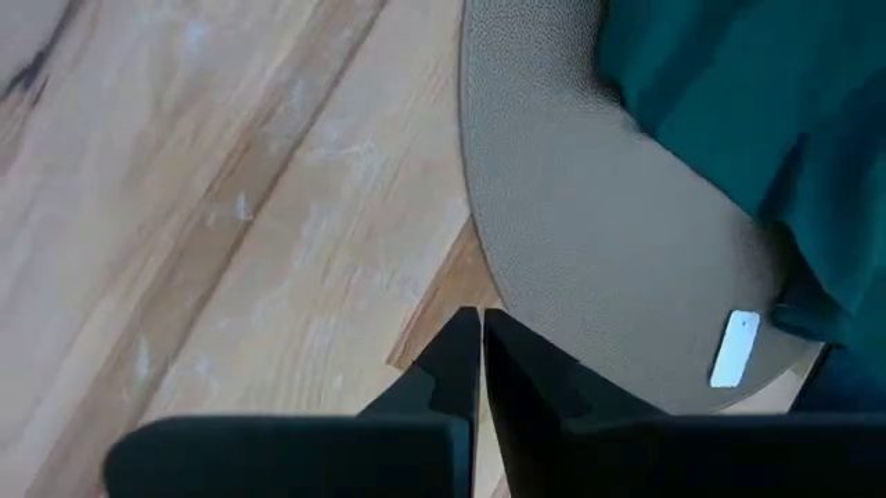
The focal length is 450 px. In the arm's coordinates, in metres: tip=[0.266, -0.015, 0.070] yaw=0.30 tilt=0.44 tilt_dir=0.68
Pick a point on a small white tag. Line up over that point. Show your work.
Small white tag: pixel (733, 347)
Spot straight below the gripper: (396, 269)
Error right in the picture ≈ 0.228 m
Error up in the picture ≈ -0.077 m
Picture right, in the arm's axes = (cos(yaw), sin(yaw)) = (cos(0.30), sin(0.30)) = (0.955, 0.296)
Picture up, in the arm's axes = (-sin(yaw), cos(yaw)) = (-0.296, 0.955)
Move = error right · picture right + error up · picture up = 0.228 · (0.955, 0.296) + (-0.077) · (-0.296, 0.955) = (0.241, -0.006) m
Target = tip + move = (0.266, -0.015) + (0.241, -0.006) = (0.507, -0.021) m
Distance to move = √(0.241² + (-0.006)²) = 0.241 m
Lined up before moving (within 0.02 m)? 0.241 ≥ 0.02, so no
